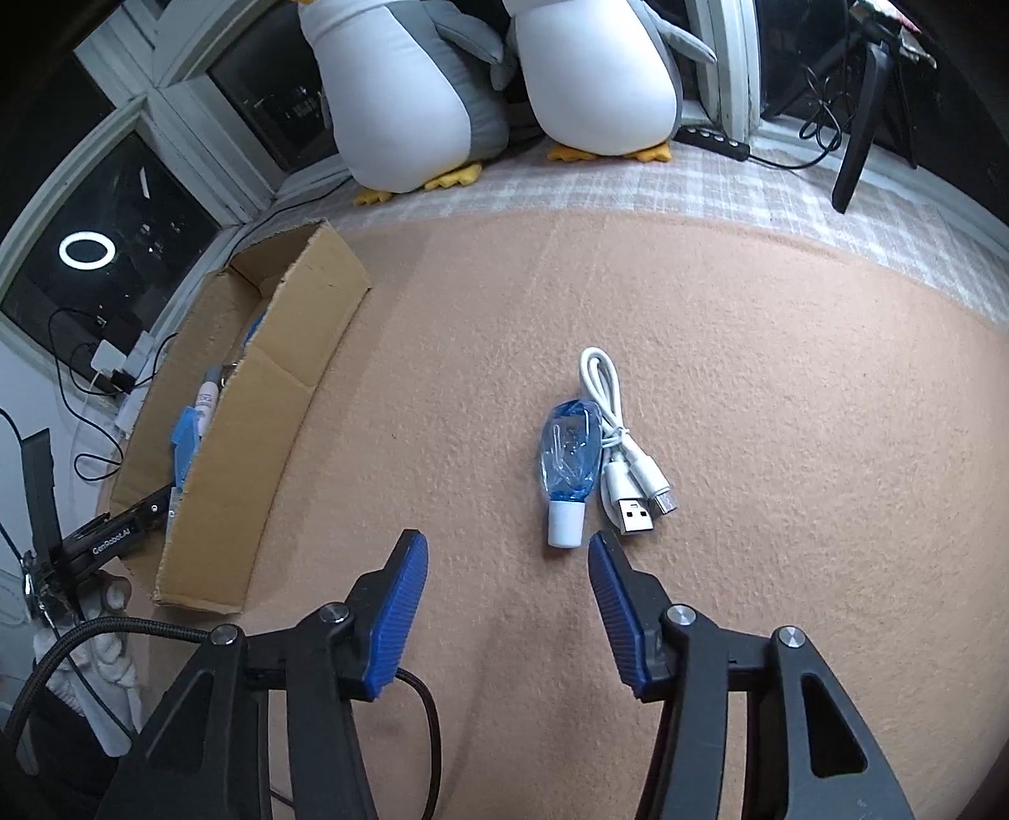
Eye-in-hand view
(1) To wedge a folded napkin into the gap between the small white bottle at <205, 405> and the blue bottle at <572, 431>, which side of the small white bottle at <205, 405> should it go against, from the camera's view: right or left?
Solution: right
(2) A person stands across from the camera looking straight at it. To that person, is the small white bottle at <205, 405> on the left or right side of the blue bottle at <572, 431>?
Solution: right
